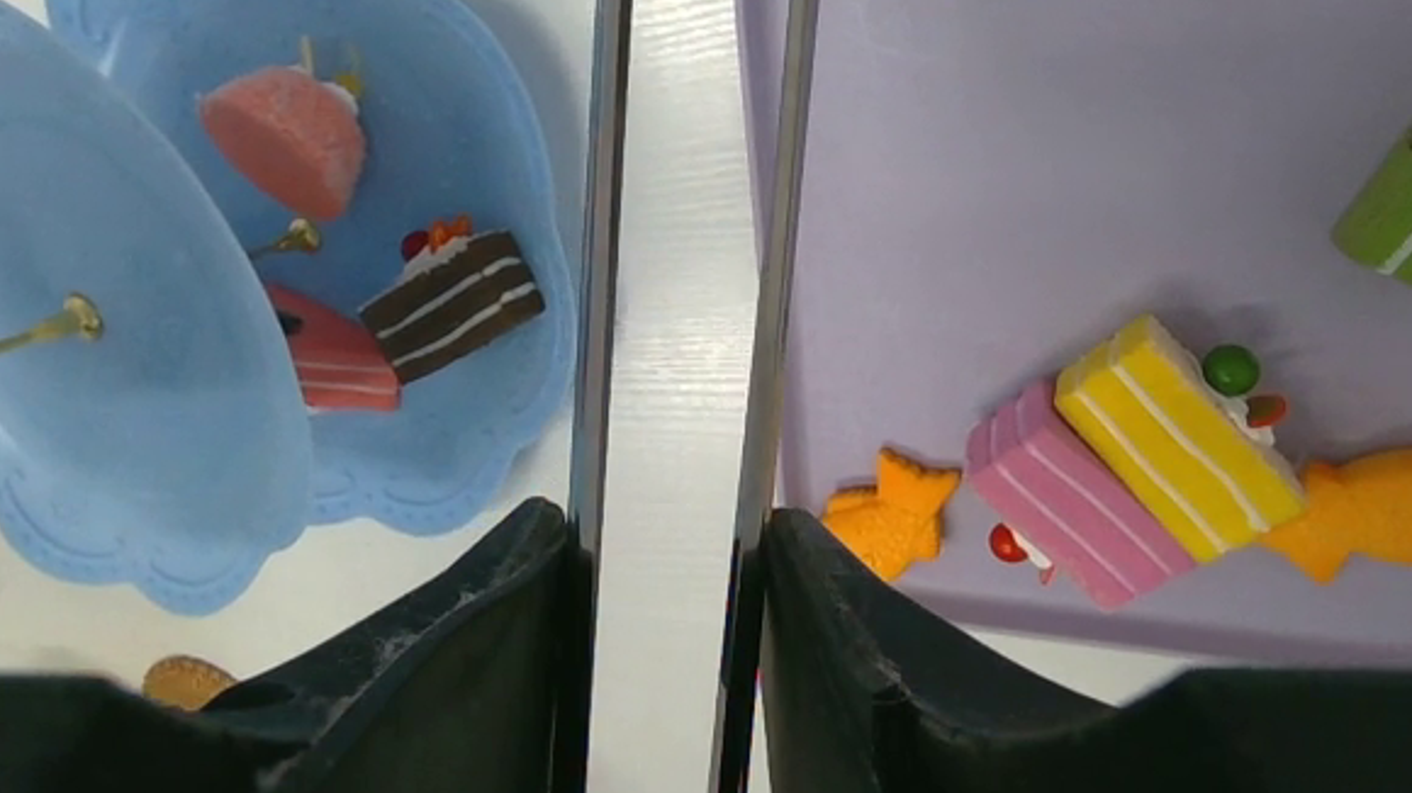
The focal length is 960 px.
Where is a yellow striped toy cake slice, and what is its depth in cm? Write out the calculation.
Location: (1138, 400)
Endpoints: (1094, 350), (1262, 533)
Size in the image = sqrt((1262 - 1094)**2 + (533 - 350)**2) = 248 px
True size ~ 6.7 cm
Distance from the camera = focal length * true size / size in the image = 960 * 6.7 / 248 = 25.9 cm
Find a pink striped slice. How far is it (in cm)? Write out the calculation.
Location: (1035, 473)
Endpoints: (995, 414), (1139, 595)
Size in the image = sqrt((1139 - 995)**2 + (595 - 414)**2) = 231 px
True size ~ 7.0 cm
Distance from the camera = focal length * true size / size in the image = 960 * 7.0 / 231 = 29.1 cm
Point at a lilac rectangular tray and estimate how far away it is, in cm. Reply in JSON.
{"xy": [1121, 52], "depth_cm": 25.4}
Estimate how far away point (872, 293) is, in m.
0.306
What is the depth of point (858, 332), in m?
0.313
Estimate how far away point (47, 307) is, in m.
0.305
